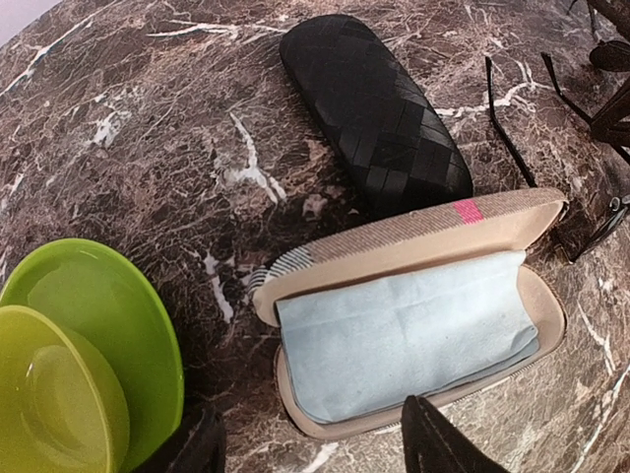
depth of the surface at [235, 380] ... 16.8 centimeters.
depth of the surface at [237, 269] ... 18.2 centimeters.
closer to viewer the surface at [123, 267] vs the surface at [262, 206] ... The surface at [123, 267].
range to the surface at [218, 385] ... 16.7 centimeters.
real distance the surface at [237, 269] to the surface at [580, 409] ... 25.0 centimeters.
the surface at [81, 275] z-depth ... 16.9 centimeters.
